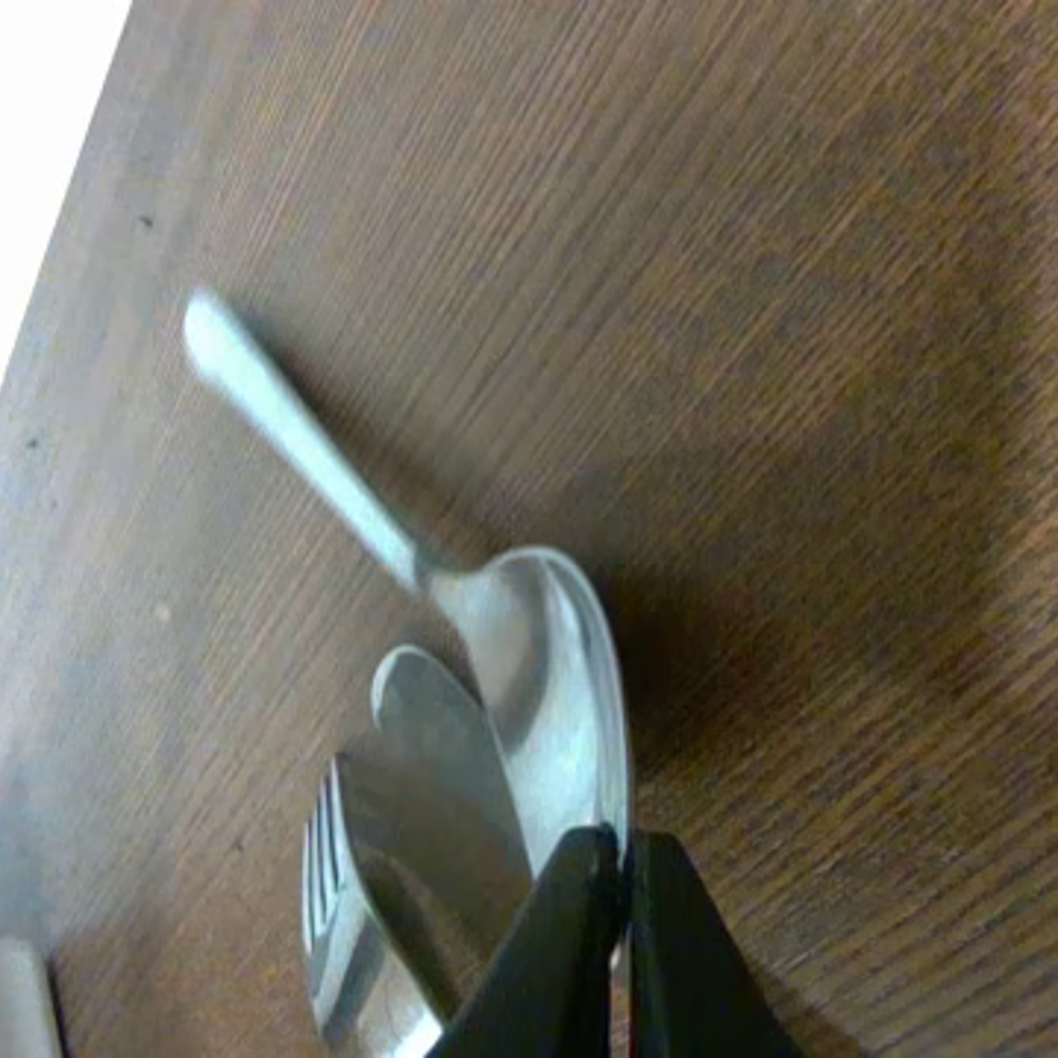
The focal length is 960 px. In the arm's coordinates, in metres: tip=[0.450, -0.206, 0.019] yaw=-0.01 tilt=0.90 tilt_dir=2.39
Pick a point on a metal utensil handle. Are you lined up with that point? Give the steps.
Metal utensil handle: at (233, 365)
Where the gripper would land, going straight down: (772, 836)
Error right in the image ~ -0.144 m
Error up in the image ~ 0.087 m
Image right, in the arm's axes = (cos(yaw), sin(yaw)) = (cos(-0.01), sin(-0.01)) = (1.000, -0.010)
Image up, in the arm's axes = (-sin(yaw), cos(yaw)) = (0.010, 1.000)
Move = error right * image right + error up * image up = -0.144 * (1.000, -0.010) + 0.087 * (0.010, 1.000) = (-0.143, 0.088) m
New position = tip + move = (0.450, -0.206) + (-0.143, 0.088) = (0.307, -0.118) m
Distance to move = sqrt((-0.143)**2 + 0.088**2) = 0.168 m
Lined up (within 0.02 m)? 0.168 >= 0.02, so no
